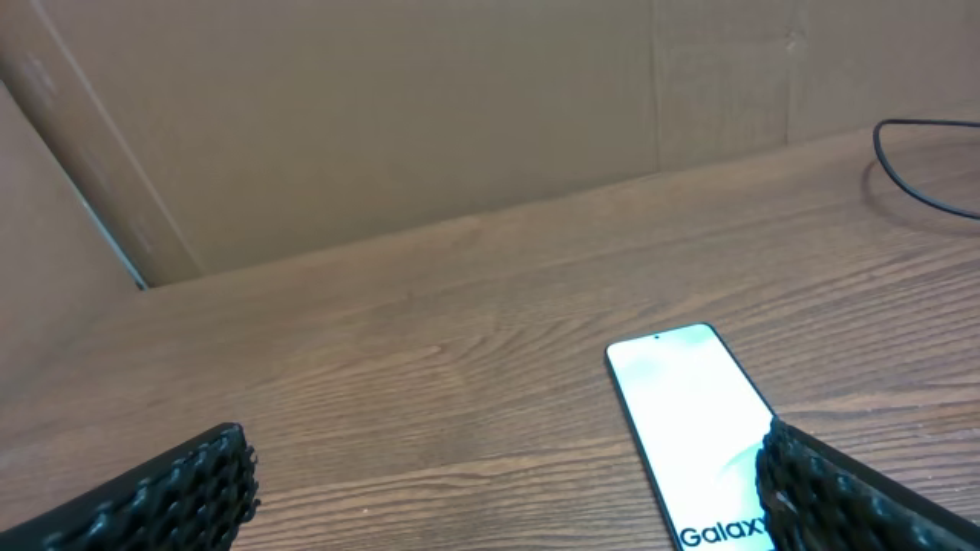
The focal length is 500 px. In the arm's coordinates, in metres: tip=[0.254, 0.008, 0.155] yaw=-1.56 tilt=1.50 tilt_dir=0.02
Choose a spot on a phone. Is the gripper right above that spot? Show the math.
Phone: pixel (699, 412)
Where the gripper would land: below the image
Error right in the image: about 0.087 m
Error up in the image: about 0.139 m
Image right, in the arm's axes = (cos(yaw), sin(yaw)) = (cos(-1.56), sin(-1.56)) = (0.011, -1.000)
Image up, in the arm's axes = (-sin(yaw), cos(yaw)) = (1.000, 0.011)
Move = error right * image right + error up * image up = 0.087 * (0.011, -1.000) + 0.139 * (1.000, 0.011) = (0.140, -0.085) m
Target = tip + move = (0.254, 0.008) + (0.140, -0.085) = (0.394, -0.077) m
Distance to move = sqrt(0.140^2 + (-0.085)^2) = 0.164 m
Lined up (within 0.02 m)? 0.164 >= 0.02, so no
